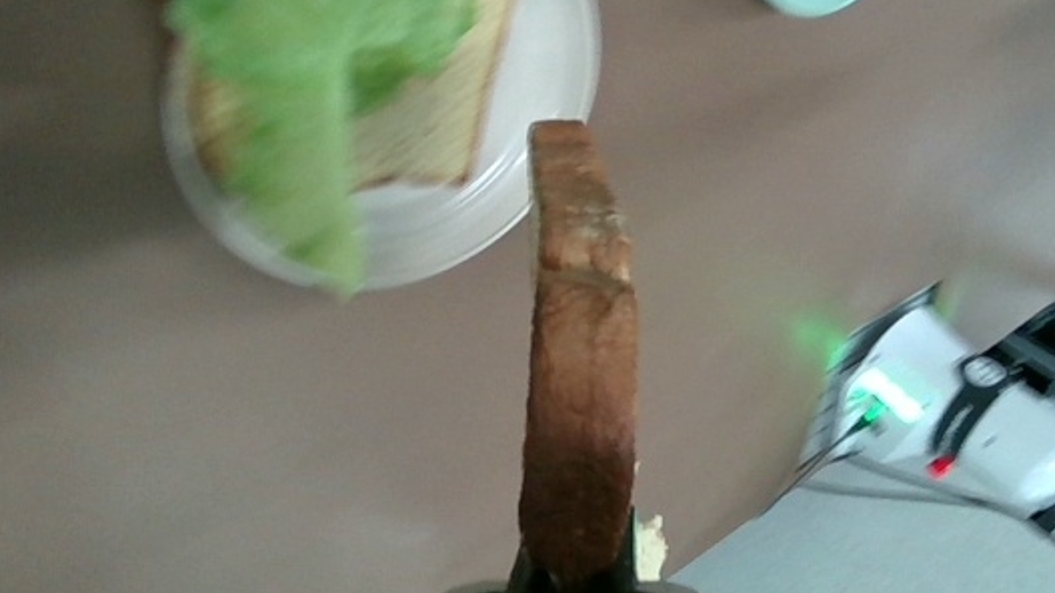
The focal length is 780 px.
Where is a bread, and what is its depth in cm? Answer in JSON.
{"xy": [579, 411], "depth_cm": 11.7}
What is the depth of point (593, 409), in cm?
11.7
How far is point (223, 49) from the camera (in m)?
0.251
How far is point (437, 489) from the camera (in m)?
0.542
